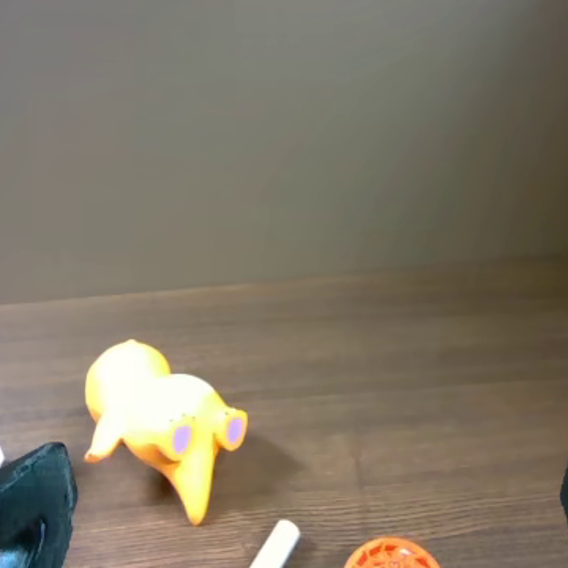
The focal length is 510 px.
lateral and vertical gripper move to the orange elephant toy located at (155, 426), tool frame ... 11 cm to the left, 14 cm down
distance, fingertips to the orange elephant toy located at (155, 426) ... 24 cm
